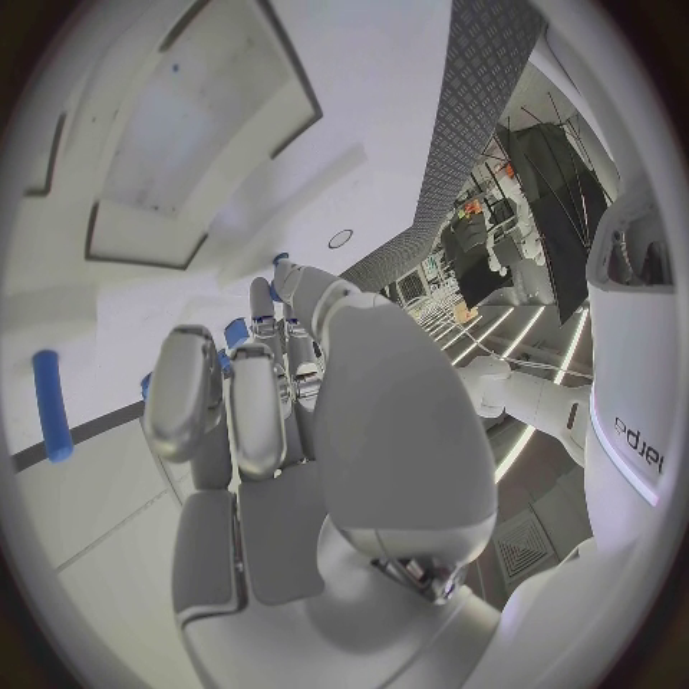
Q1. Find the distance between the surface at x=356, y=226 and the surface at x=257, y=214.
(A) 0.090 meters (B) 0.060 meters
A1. (A) 0.090 meters

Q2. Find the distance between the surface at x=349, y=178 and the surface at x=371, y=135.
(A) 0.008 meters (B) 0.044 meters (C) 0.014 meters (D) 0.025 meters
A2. (D) 0.025 meters

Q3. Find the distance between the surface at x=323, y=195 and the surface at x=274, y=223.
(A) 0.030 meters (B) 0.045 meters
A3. (A) 0.030 meters

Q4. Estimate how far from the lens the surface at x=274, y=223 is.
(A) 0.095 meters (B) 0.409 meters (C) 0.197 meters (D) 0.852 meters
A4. (A) 0.095 meters

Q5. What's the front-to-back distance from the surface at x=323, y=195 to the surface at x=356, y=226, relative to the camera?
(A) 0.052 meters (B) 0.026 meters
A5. (A) 0.052 meters

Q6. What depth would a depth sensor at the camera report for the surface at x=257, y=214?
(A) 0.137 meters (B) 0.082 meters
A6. (B) 0.082 meters

